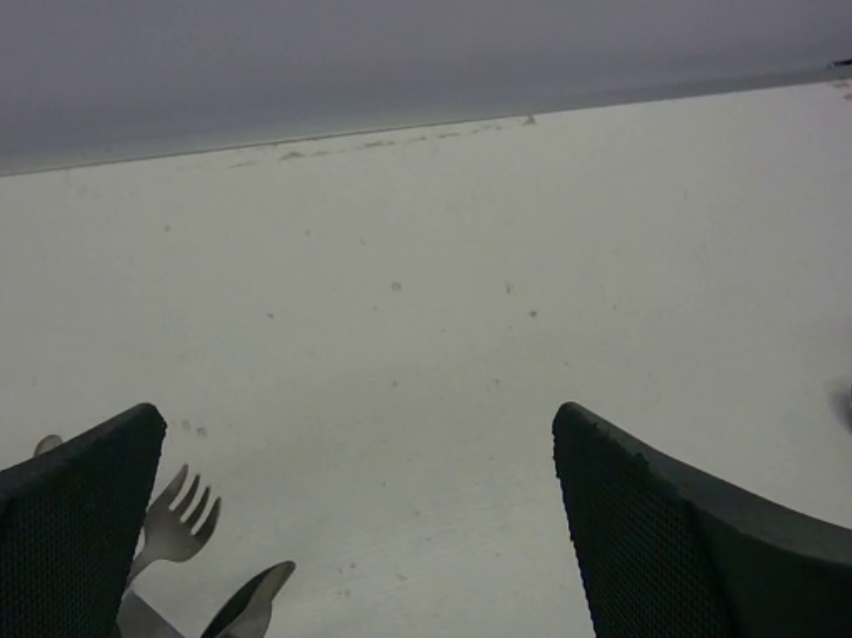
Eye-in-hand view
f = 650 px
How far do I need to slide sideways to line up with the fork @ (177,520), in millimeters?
Left: 73 mm
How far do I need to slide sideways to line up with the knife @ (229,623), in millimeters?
Left: 55 mm
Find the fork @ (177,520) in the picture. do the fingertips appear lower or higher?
Higher
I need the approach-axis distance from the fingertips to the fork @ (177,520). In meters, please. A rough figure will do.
~0.04 m
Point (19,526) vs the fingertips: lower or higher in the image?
Lower
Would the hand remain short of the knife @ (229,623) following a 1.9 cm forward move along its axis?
No
